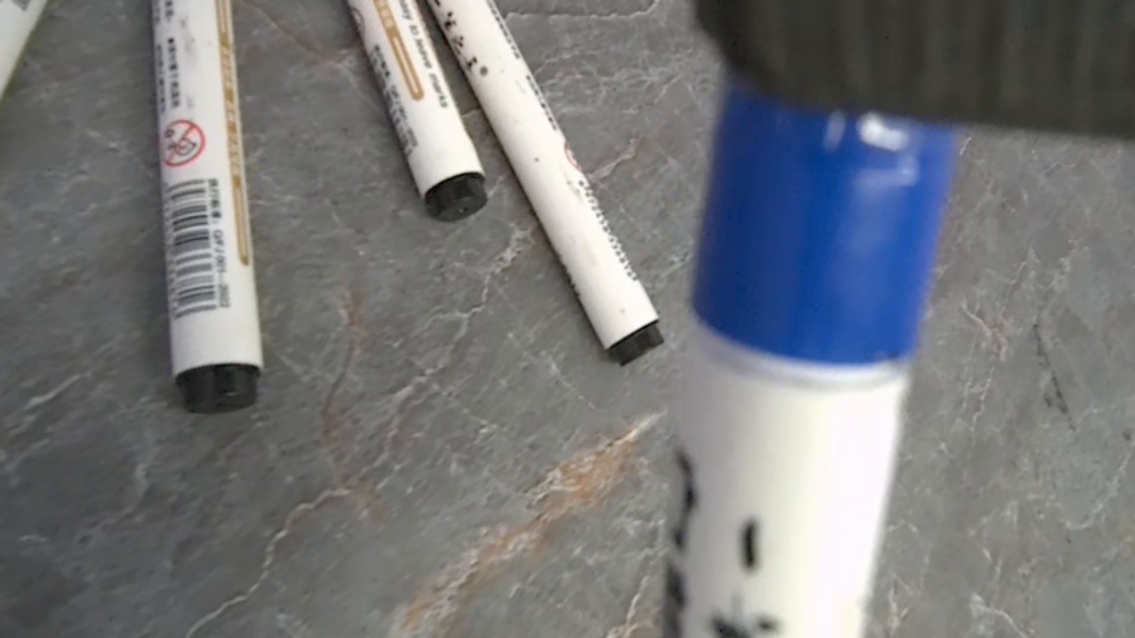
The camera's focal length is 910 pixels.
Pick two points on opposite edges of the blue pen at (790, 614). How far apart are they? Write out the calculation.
Actual span ≈ 1.1 cm
Edge pixels: (664, 594), (861, 626)
Span in the image = sqrt((861 - 664)^2 + (626 - 594)^2) = 200 px
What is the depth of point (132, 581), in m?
0.151
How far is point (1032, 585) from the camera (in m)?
0.268
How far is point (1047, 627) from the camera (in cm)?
26.7
